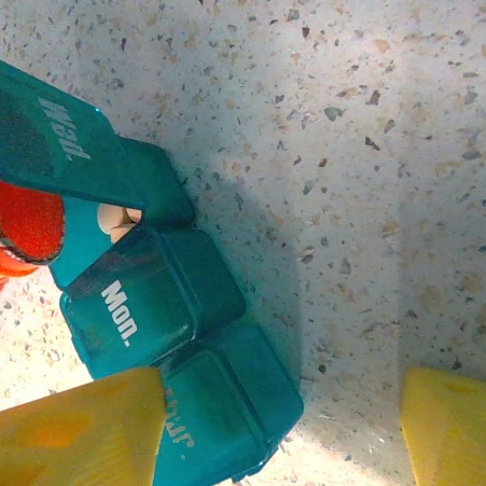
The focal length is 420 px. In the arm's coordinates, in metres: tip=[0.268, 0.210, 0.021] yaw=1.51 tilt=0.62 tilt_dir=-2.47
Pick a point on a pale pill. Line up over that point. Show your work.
Pale pill: at (110, 216)
Spot straight below the gripper: (304, 370)
Offset right in the picture ≈ -0.046 m
Offset up in the picture ≈ 0.038 m
Picture right, in the arm's axes = (cos(yaw), sin(yaw)) = (cos(1.51), sin(1.51)) = (0.061, 0.998)
Picture up, in the arm's axes = (-sin(yaw), cos(yaw)) = (-0.998, 0.061)
Move = offset right × picture right + offset up × picture up = -0.046 × (0.061, 0.998) + 0.038 × (-0.998, 0.061) = (-0.041, -0.044) m
New position = tip + move = (0.268, 0.210) + (-0.041, -0.044) = (0.227, 0.166) m
Length of the move = √((-0.041)² + (-0.044)²) = 0.060 m
Lined up to begin with (within 0.02 m)? 0.060 ≥ 0.02, so no
